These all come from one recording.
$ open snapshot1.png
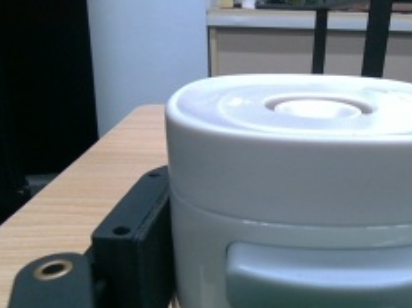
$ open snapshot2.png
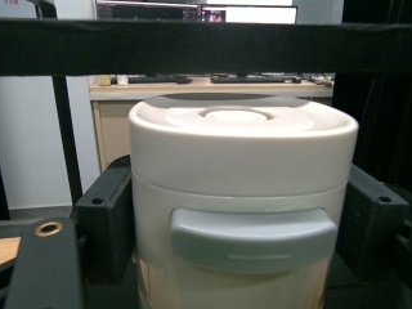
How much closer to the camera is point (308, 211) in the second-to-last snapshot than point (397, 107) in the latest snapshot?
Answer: 125.7 cm
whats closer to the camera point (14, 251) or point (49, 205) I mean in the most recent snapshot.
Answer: point (14, 251)
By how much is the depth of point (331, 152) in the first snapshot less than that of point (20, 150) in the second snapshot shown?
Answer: 134.3 cm
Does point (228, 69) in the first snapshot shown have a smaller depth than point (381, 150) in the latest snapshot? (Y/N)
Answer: N
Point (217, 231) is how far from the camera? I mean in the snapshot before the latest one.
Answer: about 6.7 cm
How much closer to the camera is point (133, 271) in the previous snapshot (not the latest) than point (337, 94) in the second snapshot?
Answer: 135.2 cm
